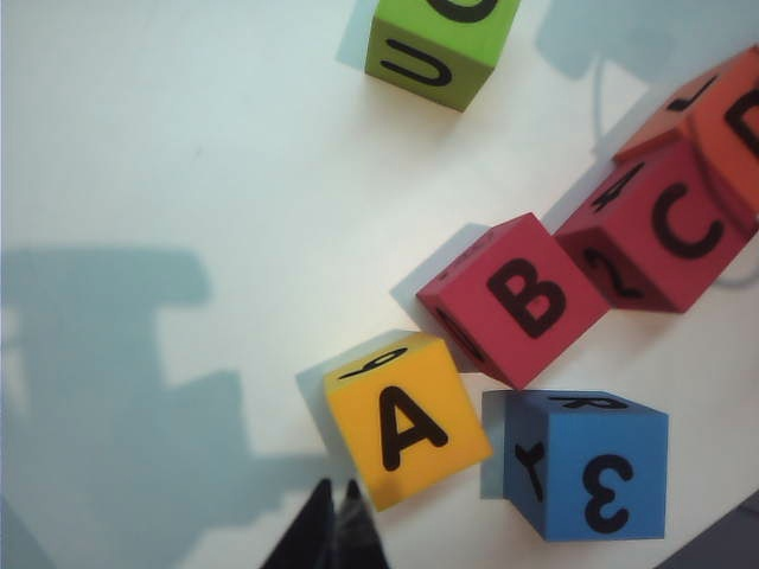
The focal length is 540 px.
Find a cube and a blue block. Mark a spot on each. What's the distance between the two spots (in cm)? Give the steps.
Cube: pixel (399, 402), depth ≈ 20.2 cm
Blue block: pixel (586, 451), depth ≈ 21.1 cm
Difference across the image ≈ 7.6 cm
Depth difference = 21.1 - 20.2 = 0.9 cm
Distance = sqrt(difference across the image^2 + depth difference^2) = sqrt(7.6^2 + 0.9^2) = 7.7 cm
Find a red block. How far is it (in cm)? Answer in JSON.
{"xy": [515, 301], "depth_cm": 20.9}
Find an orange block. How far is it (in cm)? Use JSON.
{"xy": [713, 112], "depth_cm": 22.2}
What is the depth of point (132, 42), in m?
0.241
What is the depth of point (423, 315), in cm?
25.6
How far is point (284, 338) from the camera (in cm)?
24.7
